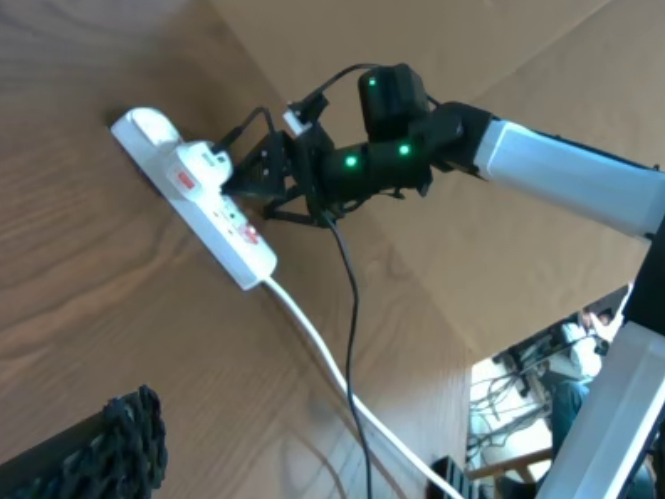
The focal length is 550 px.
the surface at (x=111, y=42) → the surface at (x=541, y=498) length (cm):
64.4
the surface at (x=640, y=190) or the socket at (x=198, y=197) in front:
surface at (x=640, y=190)
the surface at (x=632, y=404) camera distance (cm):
41.4
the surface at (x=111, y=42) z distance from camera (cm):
64.5
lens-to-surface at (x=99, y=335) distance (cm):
42.0
